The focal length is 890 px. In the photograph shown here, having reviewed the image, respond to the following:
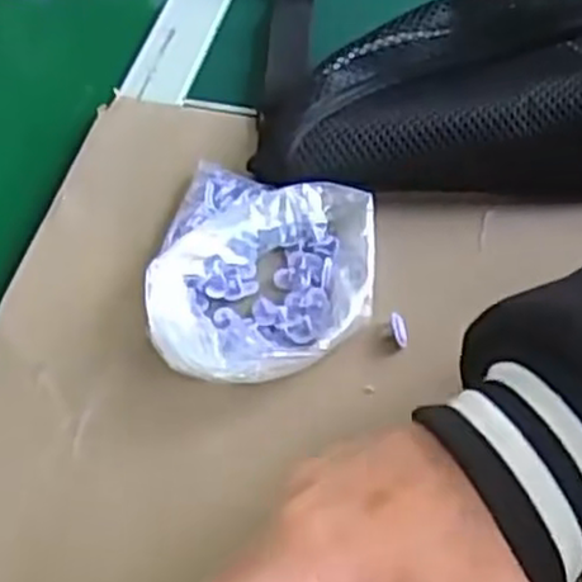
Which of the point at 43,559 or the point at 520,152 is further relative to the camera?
the point at 520,152

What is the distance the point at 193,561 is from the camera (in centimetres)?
35.5

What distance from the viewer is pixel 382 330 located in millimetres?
404

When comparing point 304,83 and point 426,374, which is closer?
point 426,374

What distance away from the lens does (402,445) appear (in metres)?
0.29

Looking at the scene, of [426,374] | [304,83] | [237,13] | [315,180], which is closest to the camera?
[426,374]

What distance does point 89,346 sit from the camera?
0.42 meters

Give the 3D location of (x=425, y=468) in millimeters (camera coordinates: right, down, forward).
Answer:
(41, 53, 279)

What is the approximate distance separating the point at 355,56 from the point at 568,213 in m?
0.13

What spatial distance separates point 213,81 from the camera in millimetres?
512

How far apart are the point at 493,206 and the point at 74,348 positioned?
212 mm

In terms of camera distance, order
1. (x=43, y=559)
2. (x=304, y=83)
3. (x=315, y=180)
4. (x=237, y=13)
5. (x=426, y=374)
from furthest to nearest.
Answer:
(x=237, y=13), (x=304, y=83), (x=315, y=180), (x=426, y=374), (x=43, y=559)

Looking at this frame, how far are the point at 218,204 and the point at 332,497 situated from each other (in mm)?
188

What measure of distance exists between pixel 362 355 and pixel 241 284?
0.07m

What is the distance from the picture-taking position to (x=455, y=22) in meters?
0.44

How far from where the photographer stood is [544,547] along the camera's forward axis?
0.880 feet

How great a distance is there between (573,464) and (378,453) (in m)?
0.06

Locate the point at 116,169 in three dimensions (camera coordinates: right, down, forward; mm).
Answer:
(-94, -66, 472)

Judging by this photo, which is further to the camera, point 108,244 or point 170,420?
point 108,244

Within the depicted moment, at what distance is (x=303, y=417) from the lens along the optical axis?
38.6 centimetres

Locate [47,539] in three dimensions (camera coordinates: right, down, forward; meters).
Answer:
(-0.093, 0.094, 0.355)

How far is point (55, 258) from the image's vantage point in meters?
0.44

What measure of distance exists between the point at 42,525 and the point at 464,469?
17.3cm
